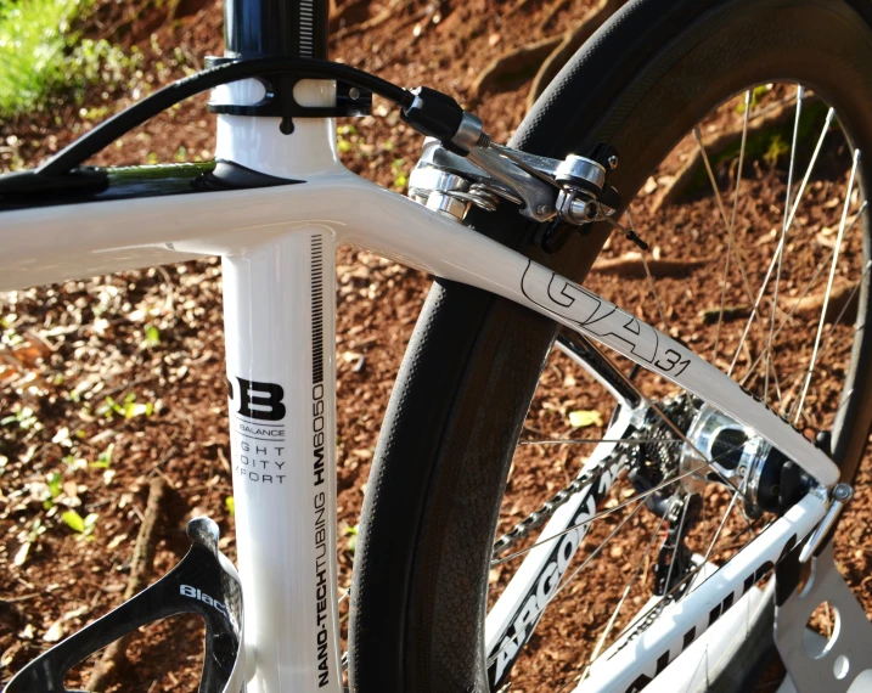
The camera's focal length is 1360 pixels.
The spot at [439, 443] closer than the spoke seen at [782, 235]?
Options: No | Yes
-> Yes
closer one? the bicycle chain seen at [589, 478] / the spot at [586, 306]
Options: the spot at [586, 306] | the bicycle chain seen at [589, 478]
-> the spot at [586, 306]
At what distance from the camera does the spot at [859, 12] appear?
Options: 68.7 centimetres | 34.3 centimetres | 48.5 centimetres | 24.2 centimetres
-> 68.7 centimetres
